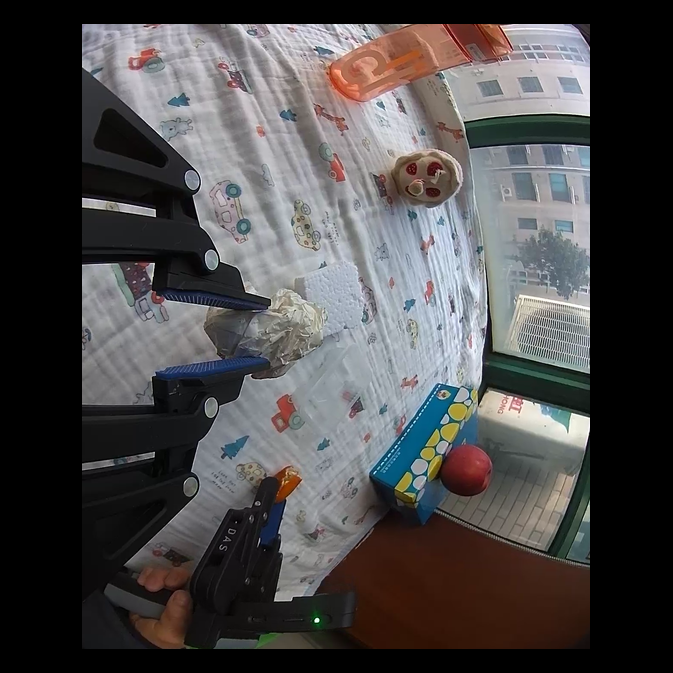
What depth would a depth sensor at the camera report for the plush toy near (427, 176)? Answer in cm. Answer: Roughly 25.5 cm.
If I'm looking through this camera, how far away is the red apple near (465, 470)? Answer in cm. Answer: Roughly 31.6 cm.
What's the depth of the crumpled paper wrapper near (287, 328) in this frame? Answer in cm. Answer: Roughly 12.7 cm.
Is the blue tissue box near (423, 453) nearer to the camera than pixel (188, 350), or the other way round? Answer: Pixel (188, 350).
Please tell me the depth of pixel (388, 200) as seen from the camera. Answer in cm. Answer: Roughly 29.7 cm.
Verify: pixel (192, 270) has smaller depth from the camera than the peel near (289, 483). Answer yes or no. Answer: Yes.
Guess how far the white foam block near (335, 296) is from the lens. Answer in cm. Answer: Roughly 23.1 cm.
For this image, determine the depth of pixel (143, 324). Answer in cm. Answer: Roughly 14.7 cm.
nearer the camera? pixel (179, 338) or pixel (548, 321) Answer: Pixel (179, 338).
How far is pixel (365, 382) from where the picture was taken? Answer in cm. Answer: Roughly 31.9 cm.
